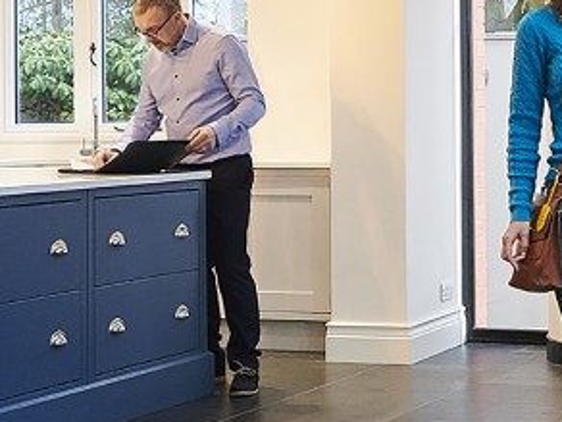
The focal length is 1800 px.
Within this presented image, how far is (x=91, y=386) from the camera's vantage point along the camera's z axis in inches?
205

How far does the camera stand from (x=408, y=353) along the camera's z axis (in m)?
6.55

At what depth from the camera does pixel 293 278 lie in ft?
23.1

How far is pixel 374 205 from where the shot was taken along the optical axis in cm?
664

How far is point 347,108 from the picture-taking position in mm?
6651

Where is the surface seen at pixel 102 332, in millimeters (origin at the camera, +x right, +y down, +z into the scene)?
(-494, 345, 5274)

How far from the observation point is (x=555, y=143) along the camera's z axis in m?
3.36

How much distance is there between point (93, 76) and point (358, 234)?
1.84 metres

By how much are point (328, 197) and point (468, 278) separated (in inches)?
27.2

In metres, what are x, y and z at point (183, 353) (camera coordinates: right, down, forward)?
(-0.29, 0.44, 5.71)

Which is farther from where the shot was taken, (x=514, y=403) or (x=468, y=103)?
(x=468, y=103)

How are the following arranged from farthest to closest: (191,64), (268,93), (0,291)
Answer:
(268,93)
(191,64)
(0,291)

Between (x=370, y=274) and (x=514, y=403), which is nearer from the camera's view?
(x=514, y=403)

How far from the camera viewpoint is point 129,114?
7.99 m

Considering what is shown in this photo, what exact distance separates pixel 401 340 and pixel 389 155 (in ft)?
2.21

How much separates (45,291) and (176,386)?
2.51 feet

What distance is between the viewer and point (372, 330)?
6.62m

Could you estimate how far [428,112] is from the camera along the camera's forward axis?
265 inches

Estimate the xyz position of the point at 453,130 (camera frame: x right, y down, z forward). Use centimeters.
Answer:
(66, -31, 698)

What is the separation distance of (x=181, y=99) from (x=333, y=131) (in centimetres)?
78

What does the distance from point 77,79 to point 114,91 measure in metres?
0.17

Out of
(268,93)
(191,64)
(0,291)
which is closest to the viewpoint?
(0,291)
